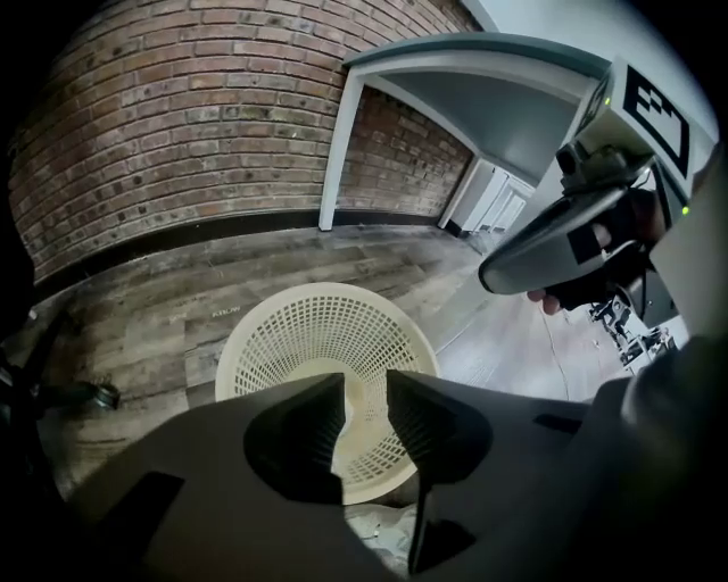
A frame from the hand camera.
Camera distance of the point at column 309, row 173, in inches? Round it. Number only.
26

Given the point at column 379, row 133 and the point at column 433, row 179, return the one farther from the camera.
point at column 433, row 179

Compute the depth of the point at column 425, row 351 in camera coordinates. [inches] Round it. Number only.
10

